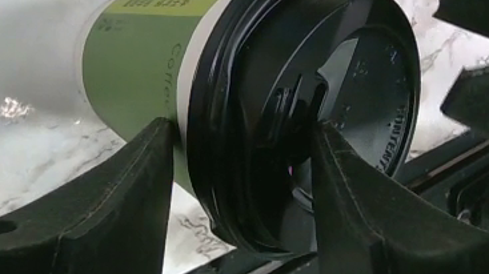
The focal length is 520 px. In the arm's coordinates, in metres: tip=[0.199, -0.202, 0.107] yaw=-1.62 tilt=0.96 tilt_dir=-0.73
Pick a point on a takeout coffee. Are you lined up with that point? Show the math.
Takeout coffee: pixel (144, 67)
Spot straight below the gripper: (94, 78)
Offset right in the image ~ -0.016 m (as if seen from straight overhead; perspective puts the point's pixel right of the landing spot)
Offset up in the image ~ 0.017 m
Image right, in the arm's axes = (cos(yaw), sin(yaw)) = (cos(-1.62), sin(-1.62)) = (-0.049, -0.999)
Image up, in the arm's axes = (-sin(yaw), cos(yaw)) = (0.999, -0.049)
Move = offset right * image right + offset up * image up = -0.016 * (-0.049, -0.999) + 0.017 * (0.999, -0.049) = (0.018, 0.015) m
Goal = tip + move = (0.199, -0.202) + (0.018, 0.015) = (0.217, -0.187) m
Distance to move = sqrt(0.018**2 + 0.015**2) = 0.023 m
Lined up (within 0.02 m)? 0.023 >= 0.02, so no
